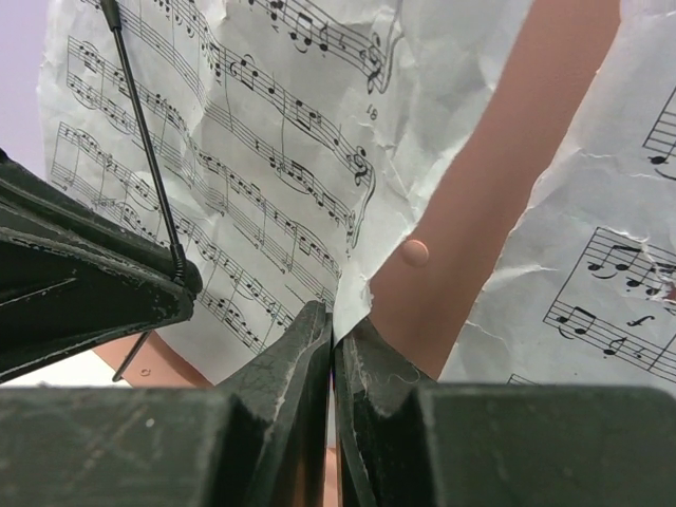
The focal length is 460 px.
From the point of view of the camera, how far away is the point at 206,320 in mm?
194

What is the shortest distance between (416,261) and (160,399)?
0.365 ft

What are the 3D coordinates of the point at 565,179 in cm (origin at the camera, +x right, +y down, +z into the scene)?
(4.8, -1.6, 9.6)

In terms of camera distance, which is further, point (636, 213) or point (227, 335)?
point (227, 335)

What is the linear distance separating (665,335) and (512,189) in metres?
0.04

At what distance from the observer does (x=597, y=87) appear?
0.09 m

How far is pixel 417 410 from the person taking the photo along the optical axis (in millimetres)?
38

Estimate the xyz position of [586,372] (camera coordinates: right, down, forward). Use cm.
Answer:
(5.9, 2.8, 10.7)

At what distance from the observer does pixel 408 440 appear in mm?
42

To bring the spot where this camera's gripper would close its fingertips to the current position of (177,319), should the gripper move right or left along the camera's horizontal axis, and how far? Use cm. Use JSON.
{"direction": "left", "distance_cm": 5.3}

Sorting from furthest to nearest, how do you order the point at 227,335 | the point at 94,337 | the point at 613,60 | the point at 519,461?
the point at 227,335 > the point at 94,337 > the point at 613,60 > the point at 519,461

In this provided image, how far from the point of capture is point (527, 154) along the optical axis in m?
0.11

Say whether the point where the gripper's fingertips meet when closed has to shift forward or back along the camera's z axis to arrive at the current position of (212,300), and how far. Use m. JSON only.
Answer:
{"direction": "forward", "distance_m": 0.041}

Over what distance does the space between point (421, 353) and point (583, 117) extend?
0.08 m

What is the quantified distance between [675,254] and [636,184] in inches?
0.62

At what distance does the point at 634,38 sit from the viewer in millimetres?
82

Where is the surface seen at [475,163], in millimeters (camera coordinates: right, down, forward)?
(35, -23, 117)

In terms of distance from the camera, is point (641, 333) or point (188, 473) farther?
point (641, 333)

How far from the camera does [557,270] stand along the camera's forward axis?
0.10 meters

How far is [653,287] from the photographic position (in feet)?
0.30

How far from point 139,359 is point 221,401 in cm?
19.6

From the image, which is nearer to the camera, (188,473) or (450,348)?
(188,473)

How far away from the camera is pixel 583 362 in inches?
4.21

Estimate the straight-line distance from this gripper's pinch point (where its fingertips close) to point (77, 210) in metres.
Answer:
0.09

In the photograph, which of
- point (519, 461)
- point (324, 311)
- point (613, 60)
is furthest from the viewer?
point (324, 311)

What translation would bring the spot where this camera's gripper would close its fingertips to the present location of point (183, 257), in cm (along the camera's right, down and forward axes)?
(-5.3, -1.7, 1.4)
